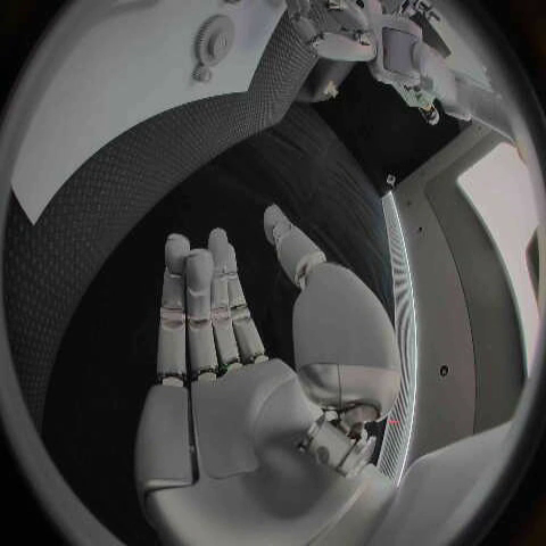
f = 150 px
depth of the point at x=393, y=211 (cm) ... 169.9
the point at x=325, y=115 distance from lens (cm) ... 116.7
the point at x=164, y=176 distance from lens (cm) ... 17.4
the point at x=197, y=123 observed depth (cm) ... 17.1
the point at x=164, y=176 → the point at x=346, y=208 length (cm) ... 115.9
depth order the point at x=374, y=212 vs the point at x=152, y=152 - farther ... point at x=374, y=212
